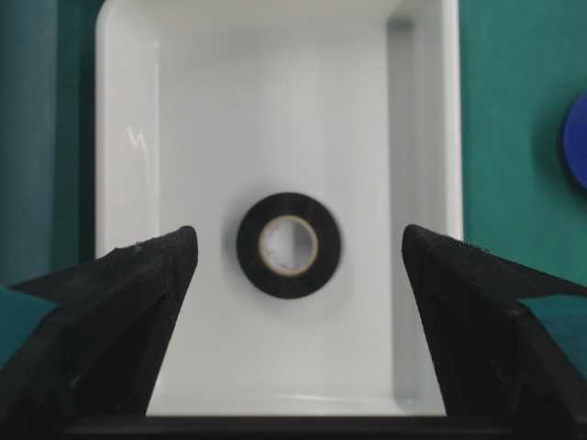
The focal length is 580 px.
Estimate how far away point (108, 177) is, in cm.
35.9
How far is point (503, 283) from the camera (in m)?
0.100
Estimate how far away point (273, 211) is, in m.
0.363
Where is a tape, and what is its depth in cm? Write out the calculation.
Pixel: (289, 244)
Edge pixels: (288, 192), (288, 298)
Apparent span = 298 - 192 = 106 px
Actual span ≈ 6.5 cm
Depth = focal length × actual span / apparent span = 580 × 6.5 / 106 = 35.6 cm
